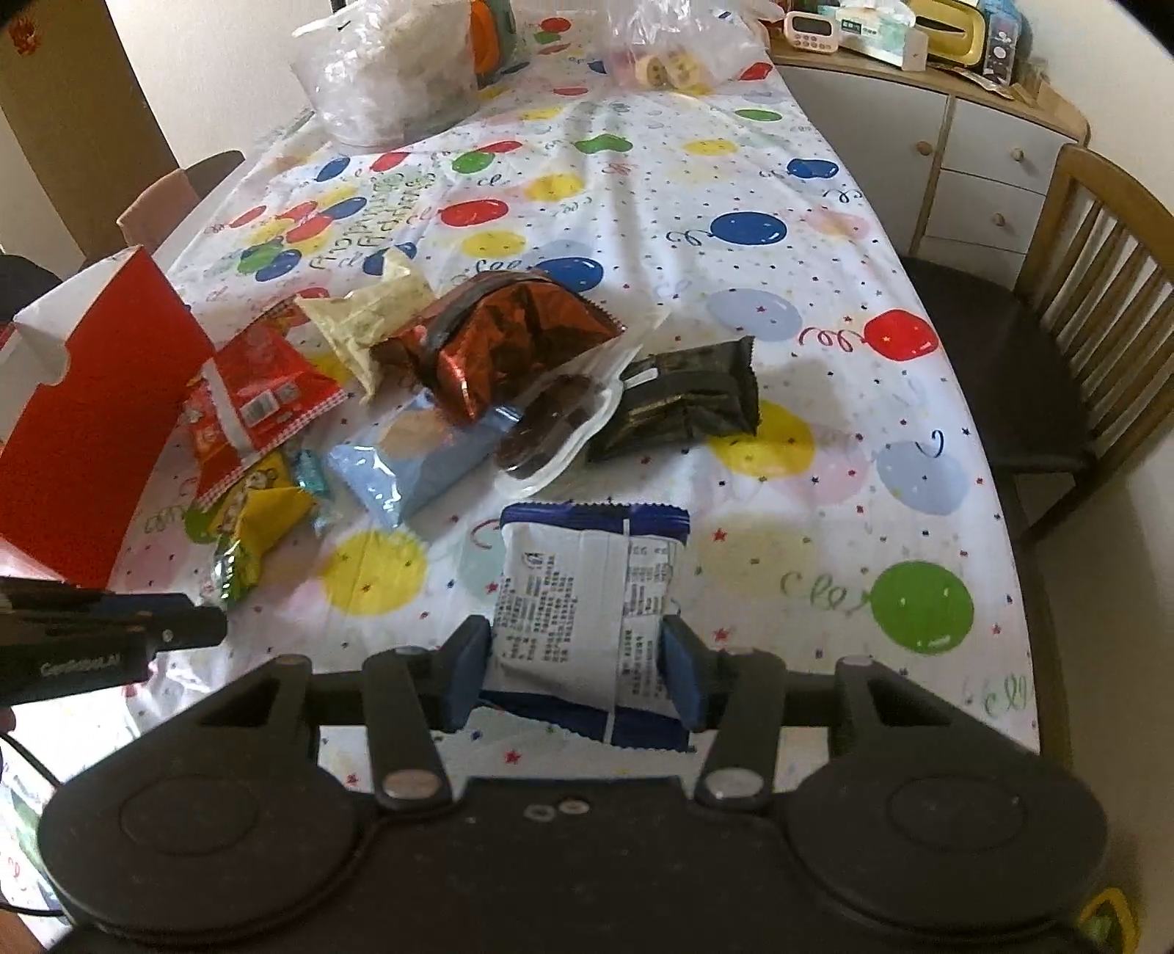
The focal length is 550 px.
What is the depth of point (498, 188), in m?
0.365
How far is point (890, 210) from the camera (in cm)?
64.0
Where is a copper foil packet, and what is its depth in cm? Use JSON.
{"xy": [478, 346], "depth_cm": 20.7}
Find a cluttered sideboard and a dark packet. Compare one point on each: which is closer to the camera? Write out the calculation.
Cluttered sideboard: pixel (952, 164), depth ≈ 53.7 cm
Dark packet: pixel (687, 395), depth ≈ 20.1 cm
Compare the depths: 20.1 < 53.7
Closer to the camera: dark packet
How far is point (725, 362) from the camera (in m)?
0.206
